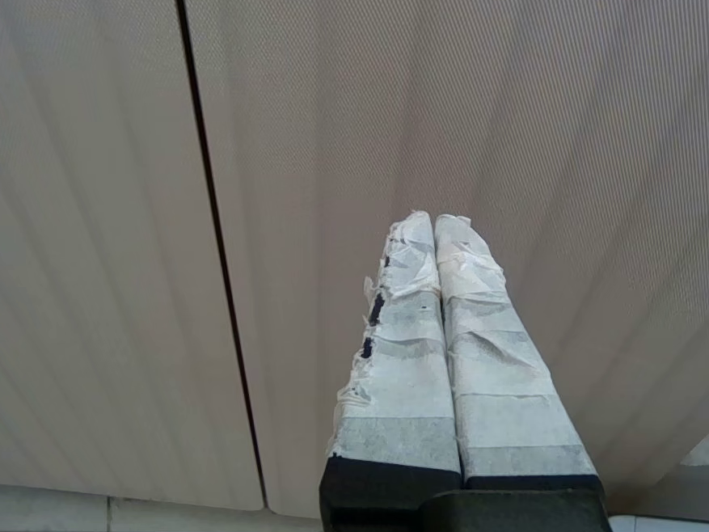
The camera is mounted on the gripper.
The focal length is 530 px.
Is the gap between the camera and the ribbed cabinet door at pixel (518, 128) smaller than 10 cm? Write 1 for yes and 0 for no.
0
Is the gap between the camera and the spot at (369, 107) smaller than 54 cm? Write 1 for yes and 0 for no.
1
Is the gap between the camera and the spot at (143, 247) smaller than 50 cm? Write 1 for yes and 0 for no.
1
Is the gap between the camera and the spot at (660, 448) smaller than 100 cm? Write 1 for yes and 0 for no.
1
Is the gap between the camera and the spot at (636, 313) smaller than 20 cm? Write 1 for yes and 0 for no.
0
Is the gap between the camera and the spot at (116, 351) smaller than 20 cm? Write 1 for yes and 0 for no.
0
